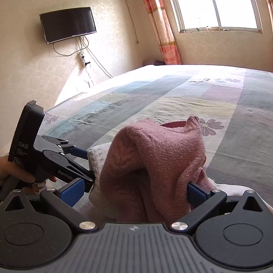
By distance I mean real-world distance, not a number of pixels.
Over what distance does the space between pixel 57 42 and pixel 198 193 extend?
2.083 m

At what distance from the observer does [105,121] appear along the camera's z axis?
626mm

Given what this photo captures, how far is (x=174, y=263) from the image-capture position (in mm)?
36

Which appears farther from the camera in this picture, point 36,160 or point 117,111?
point 117,111

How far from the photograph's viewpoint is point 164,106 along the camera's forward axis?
2.030 feet

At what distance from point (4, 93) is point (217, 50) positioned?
2885mm

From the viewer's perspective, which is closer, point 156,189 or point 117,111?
point 156,189

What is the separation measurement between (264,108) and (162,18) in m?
2.441

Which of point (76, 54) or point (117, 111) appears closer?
point (117, 111)

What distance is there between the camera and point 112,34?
203.1cm

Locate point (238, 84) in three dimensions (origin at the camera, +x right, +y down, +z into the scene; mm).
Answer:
(571, -301, 711)

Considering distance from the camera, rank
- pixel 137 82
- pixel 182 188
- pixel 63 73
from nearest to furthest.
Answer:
pixel 182 188 < pixel 137 82 < pixel 63 73

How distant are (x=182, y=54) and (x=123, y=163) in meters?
2.764

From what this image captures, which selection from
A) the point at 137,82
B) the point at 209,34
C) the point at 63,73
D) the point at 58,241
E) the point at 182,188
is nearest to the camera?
the point at 58,241

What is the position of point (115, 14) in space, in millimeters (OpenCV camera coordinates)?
(-333, -2006, 1964)

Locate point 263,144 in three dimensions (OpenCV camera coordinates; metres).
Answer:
(0.329, 0.015, 0.308)

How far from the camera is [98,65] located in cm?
201.3

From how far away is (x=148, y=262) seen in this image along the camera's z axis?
0.121ft

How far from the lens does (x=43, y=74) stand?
4.815ft

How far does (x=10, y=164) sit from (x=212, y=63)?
8.779ft

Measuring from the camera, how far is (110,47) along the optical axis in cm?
208.0

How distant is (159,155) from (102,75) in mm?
2231

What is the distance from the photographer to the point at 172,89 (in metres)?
0.773
